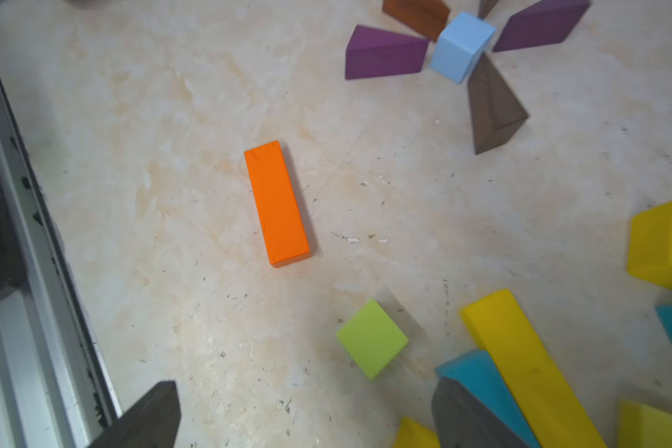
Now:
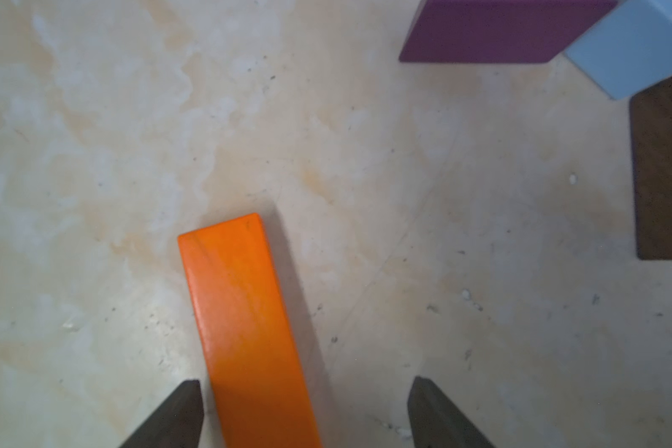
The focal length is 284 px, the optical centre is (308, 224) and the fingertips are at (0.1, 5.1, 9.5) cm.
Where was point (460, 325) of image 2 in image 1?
[378, 190]
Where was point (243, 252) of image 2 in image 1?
[271, 155]
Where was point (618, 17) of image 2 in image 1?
[437, 46]
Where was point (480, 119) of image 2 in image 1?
[387, 100]
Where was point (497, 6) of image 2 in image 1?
[377, 49]
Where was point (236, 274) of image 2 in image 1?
[268, 165]
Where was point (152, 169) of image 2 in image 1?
[232, 134]
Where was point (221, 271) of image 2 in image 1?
[262, 164]
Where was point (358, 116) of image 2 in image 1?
[326, 104]
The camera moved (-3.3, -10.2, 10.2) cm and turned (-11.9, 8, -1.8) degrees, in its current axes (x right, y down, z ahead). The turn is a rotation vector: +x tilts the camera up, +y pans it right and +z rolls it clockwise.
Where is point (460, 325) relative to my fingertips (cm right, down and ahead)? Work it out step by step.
Match in image 1: (378, 190)
Lens distortion: small
Without the rotation = (378, 190) rotated by (11.9, -8, 1.8) degrees = (341, 131)
Shift in y = 131 - 325 = -194 px
Pixels from centre = 131 - 224 = -93 px
Depth = (focal length * move down - pixels from centre * move ahead) / shift = (284 * (-10.2) - (-93) * 10.2) / (-194) = (-2896.8 - (-948.6)) / (-194) = -1948.2 / (-194) = 10.0 cm
Right of the camera ~ 5.3 cm
Down from the camera ~ 3.3 cm
From the fingertips = (right, down, depth) - fingertips = (5.3, 3.3, 10.0) - (0.1, 5.1, 9.5) = (5.2, -1.8, 0.5) cm
Would closing now pinch that exact spot? no
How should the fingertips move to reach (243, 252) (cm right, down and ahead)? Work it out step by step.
Match in image 1: (271, 155)
Lens distortion: small, but non-square pixels can throw off triangulation
Depth ~ 9.2 cm
Right of the camera = (x - centre x) * depth / focal length = (243 - 308) * 9.2 / 284 = -2.1 cm
Down from the camera = (y - centre y) * depth / focal length = (252 - 224) * 9.2 / 284 = 0.9 cm
From the fingertips = (right, down, depth) - fingertips = (-2.1, 0.9, 9.2) - (0.1, 5.1, 9.5) = (-2.2, -4.2, -0.3) cm
Would closing now pinch that exact spot? no
